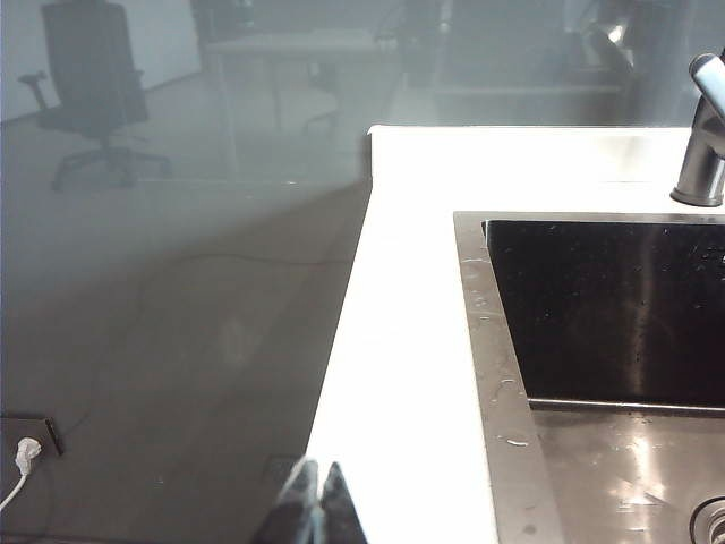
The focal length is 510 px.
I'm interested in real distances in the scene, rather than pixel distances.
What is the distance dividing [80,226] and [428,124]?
0.463m

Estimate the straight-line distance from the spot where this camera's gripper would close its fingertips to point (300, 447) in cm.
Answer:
78.1

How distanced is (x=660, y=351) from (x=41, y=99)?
73.0 cm

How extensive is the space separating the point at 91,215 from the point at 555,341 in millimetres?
581

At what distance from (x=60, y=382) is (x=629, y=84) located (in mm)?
874

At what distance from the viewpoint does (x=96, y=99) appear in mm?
593

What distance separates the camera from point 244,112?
0.588 meters

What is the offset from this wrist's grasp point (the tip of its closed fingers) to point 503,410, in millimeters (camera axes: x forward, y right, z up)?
(162, 75, -31)

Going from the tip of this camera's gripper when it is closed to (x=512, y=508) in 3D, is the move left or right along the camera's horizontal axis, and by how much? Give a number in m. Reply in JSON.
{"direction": "right", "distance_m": 0.065}

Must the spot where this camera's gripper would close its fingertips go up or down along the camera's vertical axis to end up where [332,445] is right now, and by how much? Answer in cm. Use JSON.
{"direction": "down", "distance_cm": 4.1}

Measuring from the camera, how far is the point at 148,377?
0.778 metres

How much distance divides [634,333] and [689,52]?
11.68 inches

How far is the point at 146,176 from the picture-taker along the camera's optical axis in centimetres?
63.2

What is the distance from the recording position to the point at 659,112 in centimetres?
56.1

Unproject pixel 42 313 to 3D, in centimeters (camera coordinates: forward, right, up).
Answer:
(73.9, -47.1, -5.7)

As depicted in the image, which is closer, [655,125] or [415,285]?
[415,285]

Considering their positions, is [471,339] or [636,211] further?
[636,211]

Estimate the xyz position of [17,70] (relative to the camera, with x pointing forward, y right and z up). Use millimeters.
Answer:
(584, -403, 230)

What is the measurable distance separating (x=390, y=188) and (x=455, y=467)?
0.399 m

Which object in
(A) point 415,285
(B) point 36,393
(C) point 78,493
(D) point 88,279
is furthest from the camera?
(C) point 78,493

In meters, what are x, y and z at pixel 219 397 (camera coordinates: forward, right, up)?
(0.787, -0.234, -0.189)

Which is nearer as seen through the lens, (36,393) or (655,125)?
(655,125)

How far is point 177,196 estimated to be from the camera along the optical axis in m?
0.641

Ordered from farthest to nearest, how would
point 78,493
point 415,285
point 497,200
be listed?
point 78,493
point 497,200
point 415,285

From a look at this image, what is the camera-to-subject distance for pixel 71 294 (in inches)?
28.33

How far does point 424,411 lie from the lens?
0.258 meters

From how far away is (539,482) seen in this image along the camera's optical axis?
21.7 cm
